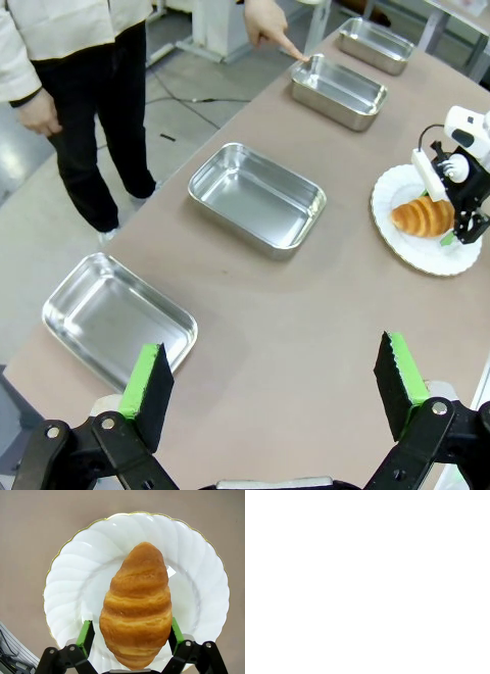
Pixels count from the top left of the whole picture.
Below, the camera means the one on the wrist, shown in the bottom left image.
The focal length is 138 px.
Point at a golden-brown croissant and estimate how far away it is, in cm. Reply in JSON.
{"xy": [136, 605], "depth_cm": 10.4}
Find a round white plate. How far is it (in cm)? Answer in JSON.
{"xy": [76, 566], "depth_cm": 13.0}
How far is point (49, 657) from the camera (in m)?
0.080
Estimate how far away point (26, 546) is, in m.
0.137
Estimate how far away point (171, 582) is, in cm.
13.2
